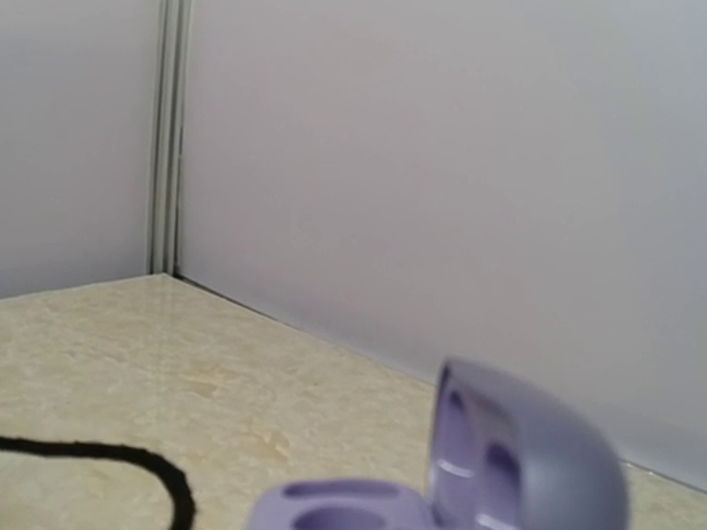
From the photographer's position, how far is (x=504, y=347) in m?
0.680

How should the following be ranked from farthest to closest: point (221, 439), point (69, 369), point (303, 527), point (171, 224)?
point (171, 224) → point (69, 369) → point (221, 439) → point (303, 527)

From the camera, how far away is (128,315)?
2.573 ft

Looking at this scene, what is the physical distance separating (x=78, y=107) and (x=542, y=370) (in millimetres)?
660

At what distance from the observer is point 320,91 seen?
796 millimetres

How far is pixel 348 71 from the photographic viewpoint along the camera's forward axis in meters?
0.766

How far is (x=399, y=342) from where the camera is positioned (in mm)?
763

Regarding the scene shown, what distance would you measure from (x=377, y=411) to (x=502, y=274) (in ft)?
0.601

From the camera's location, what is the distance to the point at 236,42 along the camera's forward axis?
2.880 feet

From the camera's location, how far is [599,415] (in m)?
0.621

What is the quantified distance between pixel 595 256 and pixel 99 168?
654 millimetres

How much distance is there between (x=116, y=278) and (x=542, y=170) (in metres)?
0.633

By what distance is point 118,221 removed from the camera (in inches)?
37.61

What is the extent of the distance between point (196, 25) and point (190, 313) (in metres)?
0.413

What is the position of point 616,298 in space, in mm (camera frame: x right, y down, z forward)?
(235, 30, 600)

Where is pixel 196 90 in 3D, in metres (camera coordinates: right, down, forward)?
(-0.220, -0.247, 0.944)

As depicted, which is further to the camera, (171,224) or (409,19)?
(171,224)

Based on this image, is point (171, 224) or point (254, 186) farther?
point (171, 224)

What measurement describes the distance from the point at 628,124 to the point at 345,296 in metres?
0.376

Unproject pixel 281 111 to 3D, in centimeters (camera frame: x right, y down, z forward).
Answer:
(-8.8, -18.9, 84.2)

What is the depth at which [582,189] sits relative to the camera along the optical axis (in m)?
0.609

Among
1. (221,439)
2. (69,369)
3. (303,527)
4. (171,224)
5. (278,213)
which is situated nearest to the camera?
(303,527)

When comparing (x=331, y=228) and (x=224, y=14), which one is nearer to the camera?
(x=331, y=228)
